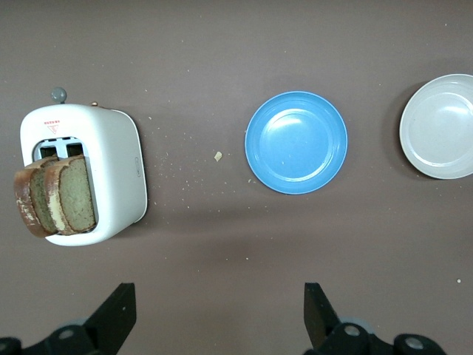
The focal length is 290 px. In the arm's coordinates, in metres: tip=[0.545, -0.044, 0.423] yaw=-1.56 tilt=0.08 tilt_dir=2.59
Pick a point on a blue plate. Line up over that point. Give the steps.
Blue plate: at (296, 140)
Spot straight below the gripper: (243, 177)
Error right in the picture ≈ 0.108 m
Error up in the picture ≈ 0.074 m
Picture right, in the arm's axes = (cos(yaw), sin(yaw)) = (cos(-1.56), sin(-1.56)) = (0.011, -1.000)
Picture up, in the arm's axes = (-sin(yaw), cos(yaw)) = (1.000, 0.011)
Move = error right × picture right + error up × picture up = 0.108 × (0.011, -1.000) + 0.074 × (1.000, 0.011) = (0.075, -0.107) m
Target = tip + move = (0.545, -0.044) + (0.075, -0.107) = (0.620, -0.151) m
Length of the move = √(0.075² + (-0.107)²) = 0.131 m
Lined up before the move (within 0.02 m)? 0.131 ≥ 0.02, so no
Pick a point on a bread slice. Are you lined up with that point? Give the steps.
Bread slice: at (28, 186)
Spot straight below the gripper: (243, 177)
Error right in the picture ≈ -0.274 m
Error up in the picture ≈ 0.026 m, after correcting for the viewing angle (in raw pixels, the point is below the landing spot)
Picture right, in the arm's axes = (cos(yaw), sin(yaw)) = (cos(-1.56), sin(-1.56)) = (0.011, -1.000)
Picture up, in the arm's axes = (-sin(yaw), cos(yaw)) = (1.000, 0.011)
Move = error right × picture right + error up × picture up = -0.274 × (0.011, -1.000) + 0.026 × (1.000, 0.011) = (0.023, 0.274) m
Target = tip + move = (0.545, -0.044) + (0.023, 0.274) = (0.568, 0.230) m
Length of the move = √(0.023² + 0.274²) = 0.275 m
Lined up (within 0.02 m)? 0.275 ≥ 0.02, so no
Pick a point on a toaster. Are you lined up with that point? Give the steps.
Toaster: at (64, 129)
Spot straight below the gripper: (243, 177)
Error right in the picture ≈ -0.262 m
Error up in the picture ≈ 0.100 m
Picture right, in the arm's axes = (cos(yaw), sin(yaw)) = (cos(-1.56), sin(-1.56)) = (0.011, -1.000)
Picture up, in the arm's axes = (-sin(yaw), cos(yaw)) = (1.000, 0.011)
Move = error right × picture right + error up × picture up = -0.262 × (0.011, -1.000) + 0.100 × (1.000, 0.011) = (0.097, 0.263) m
Target = tip + move = (0.545, -0.044) + (0.097, 0.263) = (0.642, 0.219) m
Length of the move = √(0.097² + 0.263²) = 0.280 m
Lined up (within 0.02 m)? 0.280 ≥ 0.02, so no
